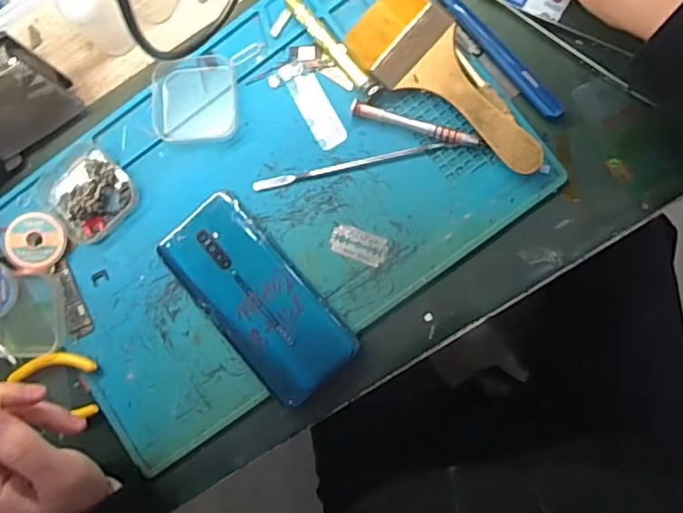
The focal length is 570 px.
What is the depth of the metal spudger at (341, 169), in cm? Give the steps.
Edges: (252, 188), (453, 145)
Real span parallel to the image plane ≈ 15.2 cm
Apparent span = √((453 - 252)² + (188 - 145)²) = 206 px
Distance from the camera = focal length · real span / apparent span = 570 · 15.2 / 206 = 42.1 cm
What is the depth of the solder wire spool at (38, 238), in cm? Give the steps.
Edges: (2, 242), (67, 242)
Real span parallel to the image plane ≈ 5.0 cm
Apparent span = 67 - 2 = 65 px
Distance from the camera = focal length · real span / apparent span = 570 · 5.0 / 65 = 43.8 cm
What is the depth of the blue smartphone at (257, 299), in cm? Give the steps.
Edges: (186, 219), (325, 380)
Real span parallel to the image plane ≈ 15.7 cm
Apparent span = √((325 - 186)² + (380 - 219)²) = 213 px
Distance from the camera = focal length · real span / apparent span = 570 · 15.7 / 213 = 42.0 cm
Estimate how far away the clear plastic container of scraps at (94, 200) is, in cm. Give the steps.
Edges: (70, 238), (130, 178)
Real span parallel to the image plane ≈ 6.5 cm
Apparent span = √((130 - 70)² + (238 - 178)²) = 85 px
Distance from the camera = focal length · real span / apparent span = 570 · 6.5 / 85 = 43.6 cm
